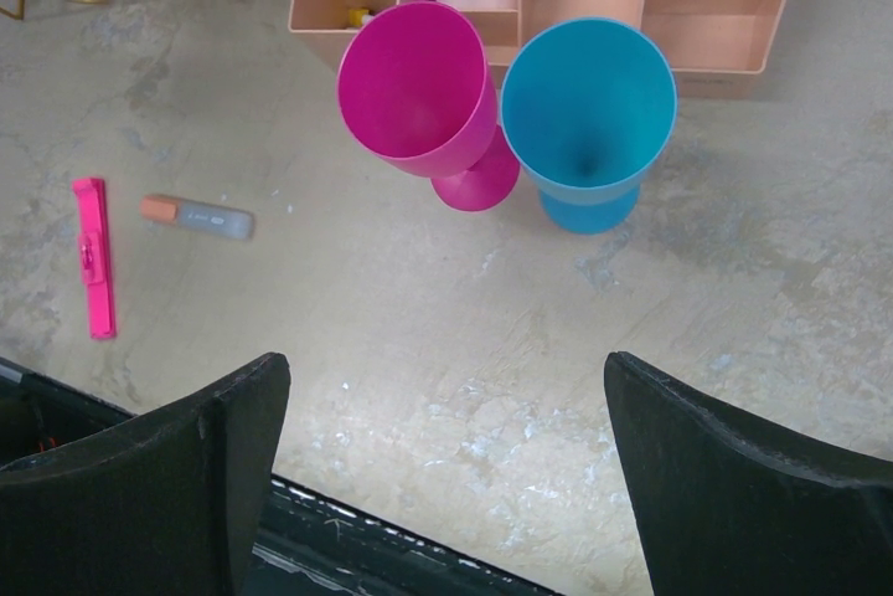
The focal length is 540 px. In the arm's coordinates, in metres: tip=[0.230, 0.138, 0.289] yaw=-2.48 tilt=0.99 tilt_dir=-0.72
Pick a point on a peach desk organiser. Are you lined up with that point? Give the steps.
Peach desk organiser: pixel (713, 34)
Going straight down, the gripper lands at: (550, 348)
Gap right in the image ≈ 0.124 m
Gap up in the image ≈ 0.231 m
Image right, in the arm's axes = (cos(yaw), sin(yaw)) = (cos(-2.48), sin(-2.48)) = (-0.789, -0.614)
Image up, in the arm's axes = (-sin(yaw), cos(yaw)) = (0.614, -0.789)
Move = gap right * image right + gap up * image up = 0.124 * (-0.789, -0.614) + 0.231 * (0.614, -0.789) = (0.044, -0.258) m
New position = tip + move = (0.230, 0.138) + (0.044, -0.258) = (0.274, -0.120) m
Length of the move = sqrt(0.044^2 + (-0.258)^2) = 0.262 m
Lined up (within 0.02 m)? 0.262 >= 0.02, so no
